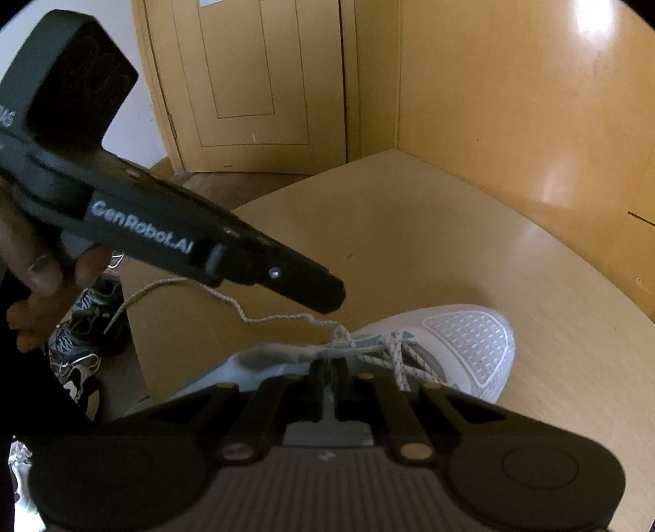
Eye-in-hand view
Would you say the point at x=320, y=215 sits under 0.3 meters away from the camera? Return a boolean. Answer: false
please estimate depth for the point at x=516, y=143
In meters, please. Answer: 0.365 meters
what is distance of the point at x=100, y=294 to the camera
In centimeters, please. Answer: 65.8 centimeters
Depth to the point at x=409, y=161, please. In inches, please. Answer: 19.6 inches
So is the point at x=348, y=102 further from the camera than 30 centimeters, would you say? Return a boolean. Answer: true
